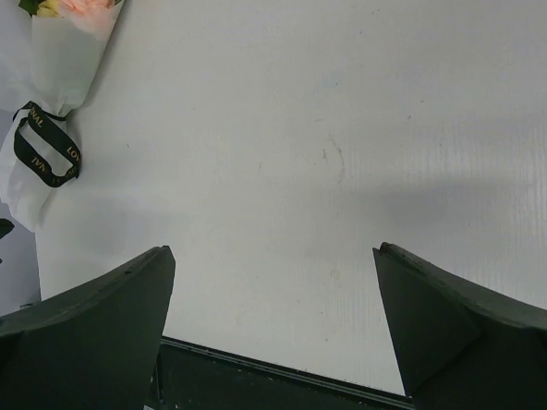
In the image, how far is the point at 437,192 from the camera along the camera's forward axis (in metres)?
0.314

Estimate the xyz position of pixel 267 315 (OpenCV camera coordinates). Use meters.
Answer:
(-0.006, 0.125, 0.408)

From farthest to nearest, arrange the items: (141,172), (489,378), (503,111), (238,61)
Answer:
(141,172), (238,61), (503,111), (489,378)

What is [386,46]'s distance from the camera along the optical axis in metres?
0.331

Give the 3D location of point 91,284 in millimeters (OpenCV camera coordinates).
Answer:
(-51, 22, 101)

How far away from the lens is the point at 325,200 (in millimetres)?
367

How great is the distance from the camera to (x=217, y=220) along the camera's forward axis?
1.442 ft

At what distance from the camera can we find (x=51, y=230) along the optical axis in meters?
0.632

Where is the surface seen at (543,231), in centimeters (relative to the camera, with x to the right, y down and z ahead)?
(21.1, 2.1, 27.6)

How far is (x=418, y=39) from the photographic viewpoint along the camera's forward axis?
0.318 meters

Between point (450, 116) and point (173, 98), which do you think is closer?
point (450, 116)

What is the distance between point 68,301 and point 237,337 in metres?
0.367

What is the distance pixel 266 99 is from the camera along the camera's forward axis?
39.8 centimetres

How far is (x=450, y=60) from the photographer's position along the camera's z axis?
0.305 meters

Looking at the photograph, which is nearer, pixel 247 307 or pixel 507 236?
pixel 507 236

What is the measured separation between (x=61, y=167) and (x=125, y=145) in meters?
0.137

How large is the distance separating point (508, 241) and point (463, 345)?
0.837ft

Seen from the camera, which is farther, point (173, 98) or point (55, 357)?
point (173, 98)

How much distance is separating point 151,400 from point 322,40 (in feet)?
1.705

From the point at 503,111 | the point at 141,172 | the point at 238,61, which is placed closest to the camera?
the point at 503,111

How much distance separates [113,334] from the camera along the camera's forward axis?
0.309ft

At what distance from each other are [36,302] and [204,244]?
55.2cm

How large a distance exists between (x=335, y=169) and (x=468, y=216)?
127 millimetres
